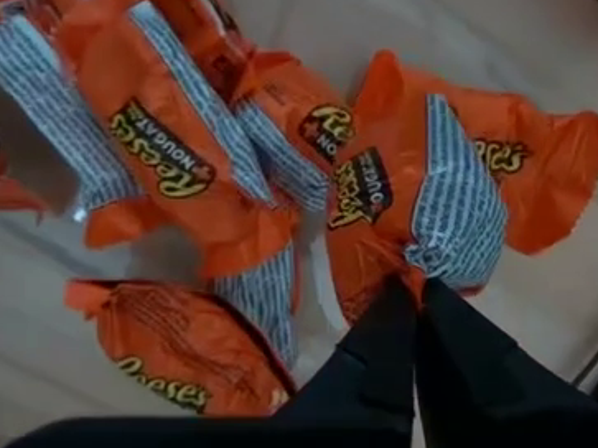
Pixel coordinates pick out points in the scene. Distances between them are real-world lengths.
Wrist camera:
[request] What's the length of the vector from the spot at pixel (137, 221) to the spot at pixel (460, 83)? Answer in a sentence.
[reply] The segment joining the spot at pixel (137, 221) and the spot at pixel (460, 83) has a length of 11.6 centimetres.
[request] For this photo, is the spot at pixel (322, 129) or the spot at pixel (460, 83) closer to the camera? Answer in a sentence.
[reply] Checking the spot at pixel (322, 129) against the spot at pixel (460, 83), the one with less depth is the spot at pixel (322, 129).
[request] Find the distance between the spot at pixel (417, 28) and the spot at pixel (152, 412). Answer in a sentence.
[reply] As the crow flies, the spot at pixel (417, 28) to the spot at pixel (152, 412) is 16.8 centimetres.
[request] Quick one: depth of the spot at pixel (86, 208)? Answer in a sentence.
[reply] Looking through the camera, the spot at pixel (86, 208) is about 15.9 centimetres away.
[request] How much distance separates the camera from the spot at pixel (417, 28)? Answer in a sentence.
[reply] In camera coordinates, the spot at pixel (417, 28) has a depth of 17.8 centimetres.
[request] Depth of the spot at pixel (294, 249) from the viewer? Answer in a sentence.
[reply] The camera is separated from the spot at pixel (294, 249) by 15.8 centimetres.
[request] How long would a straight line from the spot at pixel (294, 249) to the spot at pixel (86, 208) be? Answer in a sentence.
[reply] A string stretched from the spot at pixel (294, 249) to the spot at pixel (86, 208) would measure 6.0 centimetres.
